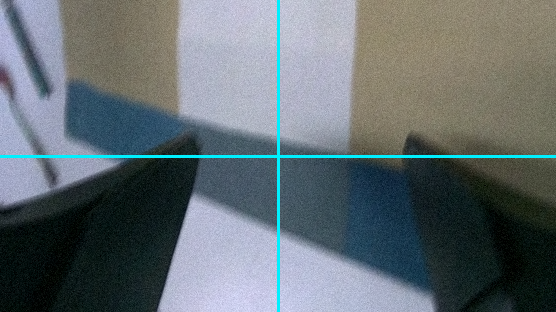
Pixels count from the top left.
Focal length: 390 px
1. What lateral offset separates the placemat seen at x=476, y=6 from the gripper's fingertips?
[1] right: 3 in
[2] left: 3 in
1
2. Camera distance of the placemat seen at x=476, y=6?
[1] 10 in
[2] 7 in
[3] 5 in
2
